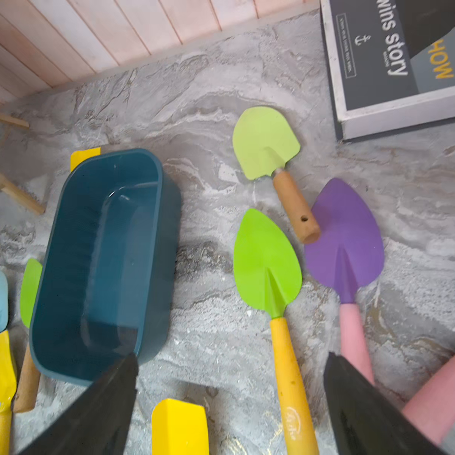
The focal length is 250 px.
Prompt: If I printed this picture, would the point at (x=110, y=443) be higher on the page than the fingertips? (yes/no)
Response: No.

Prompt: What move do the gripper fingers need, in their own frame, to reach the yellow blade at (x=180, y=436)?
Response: That's 55 mm to the left, 214 mm down and 81 mm forward.

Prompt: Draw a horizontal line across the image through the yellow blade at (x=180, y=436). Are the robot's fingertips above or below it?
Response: The robot's fingertips appear above the yellow blade at (x=180, y=436) in the image.

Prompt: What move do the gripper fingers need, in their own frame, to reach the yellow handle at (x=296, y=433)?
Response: That's 51 mm to the right, 144 mm down and 51 mm forward.

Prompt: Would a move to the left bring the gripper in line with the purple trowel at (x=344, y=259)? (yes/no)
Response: no

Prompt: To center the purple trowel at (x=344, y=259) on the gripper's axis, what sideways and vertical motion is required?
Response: Aligning the claw with the purple trowel at (x=344, y=259) in the gripper frame takes 109 mm to the right and 54 mm down.

